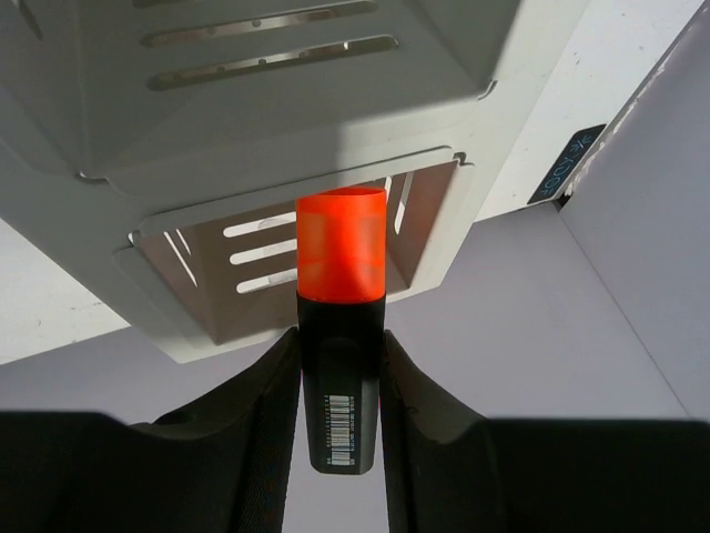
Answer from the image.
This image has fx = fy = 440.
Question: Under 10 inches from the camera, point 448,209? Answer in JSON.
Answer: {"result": true}

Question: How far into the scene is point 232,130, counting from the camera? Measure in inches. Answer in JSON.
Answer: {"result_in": 3.0}

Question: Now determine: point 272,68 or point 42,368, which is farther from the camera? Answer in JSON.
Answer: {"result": "point 42,368"}

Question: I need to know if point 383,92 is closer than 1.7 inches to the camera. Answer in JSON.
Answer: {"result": false}

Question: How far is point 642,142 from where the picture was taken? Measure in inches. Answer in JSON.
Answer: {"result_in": 15.6}

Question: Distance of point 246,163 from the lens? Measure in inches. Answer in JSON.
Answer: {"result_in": 3.2}

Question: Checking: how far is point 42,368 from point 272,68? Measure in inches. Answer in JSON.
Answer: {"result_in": 18.7}

